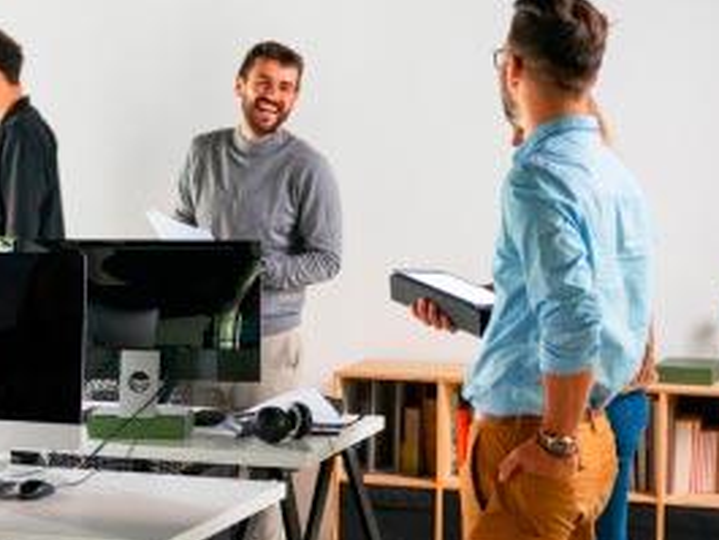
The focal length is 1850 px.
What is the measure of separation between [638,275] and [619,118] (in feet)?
8.73

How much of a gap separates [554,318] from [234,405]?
2138 mm

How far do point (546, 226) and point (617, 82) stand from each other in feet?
9.81

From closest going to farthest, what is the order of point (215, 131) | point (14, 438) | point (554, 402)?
point (554, 402) → point (14, 438) → point (215, 131)

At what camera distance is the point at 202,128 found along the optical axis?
21.8 ft

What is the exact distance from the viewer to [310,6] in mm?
6491

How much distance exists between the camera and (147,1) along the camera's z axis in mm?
6682

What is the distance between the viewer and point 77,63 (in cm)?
678

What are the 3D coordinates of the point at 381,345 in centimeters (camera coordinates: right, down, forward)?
(7, 26, 647)

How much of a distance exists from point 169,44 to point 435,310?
9.32 ft

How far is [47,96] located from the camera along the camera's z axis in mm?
6818

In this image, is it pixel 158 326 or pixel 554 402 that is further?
pixel 158 326

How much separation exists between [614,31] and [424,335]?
1.21 metres

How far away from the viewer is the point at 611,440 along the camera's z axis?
3.56 m

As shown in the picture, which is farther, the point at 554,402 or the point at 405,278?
the point at 405,278

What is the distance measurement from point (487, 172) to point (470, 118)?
7.6 inches

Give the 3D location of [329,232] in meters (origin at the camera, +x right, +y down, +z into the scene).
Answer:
(-0.09, -0.11, 5.50)

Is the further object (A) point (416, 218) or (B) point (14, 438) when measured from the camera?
(A) point (416, 218)

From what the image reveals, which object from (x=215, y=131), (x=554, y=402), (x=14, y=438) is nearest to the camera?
(x=554, y=402)

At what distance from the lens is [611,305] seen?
11.3ft

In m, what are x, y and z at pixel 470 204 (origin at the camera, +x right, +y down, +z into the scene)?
(0.38, -0.22, 6.36)

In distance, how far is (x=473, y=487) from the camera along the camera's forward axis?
3431 millimetres

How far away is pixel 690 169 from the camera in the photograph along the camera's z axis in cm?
613
